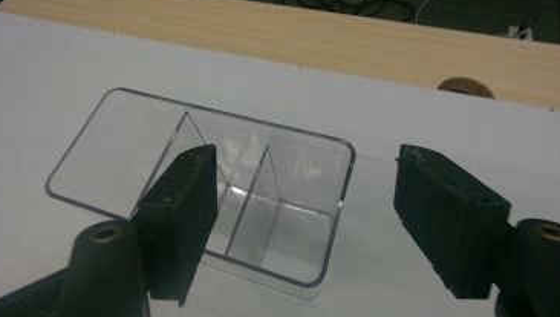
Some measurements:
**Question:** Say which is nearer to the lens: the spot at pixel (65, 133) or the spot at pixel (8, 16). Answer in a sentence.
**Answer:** When the spot at pixel (65, 133) and the spot at pixel (8, 16) are compared by distance to the camera, the closer is the spot at pixel (65, 133).

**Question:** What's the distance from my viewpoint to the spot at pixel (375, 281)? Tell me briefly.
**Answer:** The depth at the spot at pixel (375, 281) is 212mm.

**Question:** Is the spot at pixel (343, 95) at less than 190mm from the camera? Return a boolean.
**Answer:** false

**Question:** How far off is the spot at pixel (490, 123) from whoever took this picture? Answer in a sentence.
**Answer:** Measured from the camera, the spot at pixel (490, 123) is 254mm away.

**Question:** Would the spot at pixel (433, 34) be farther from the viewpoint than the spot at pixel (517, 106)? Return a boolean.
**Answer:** true

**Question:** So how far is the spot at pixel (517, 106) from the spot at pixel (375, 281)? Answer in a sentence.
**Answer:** Taking depth into account, the spot at pixel (517, 106) and the spot at pixel (375, 281) are 178mm apart.

